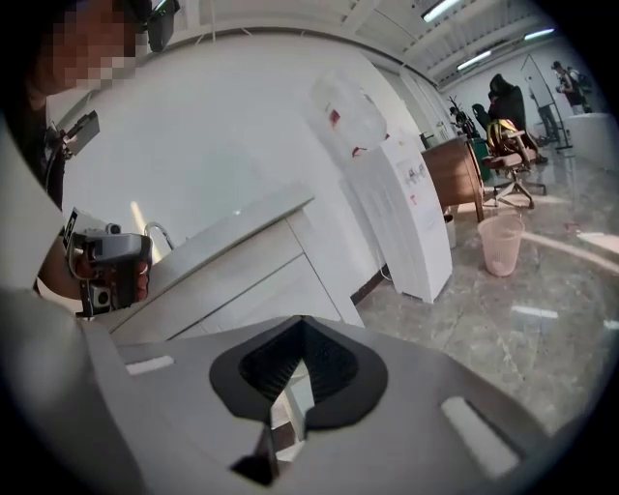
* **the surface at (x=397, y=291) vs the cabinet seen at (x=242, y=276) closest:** the cabinet seen at (x=242, y=276)
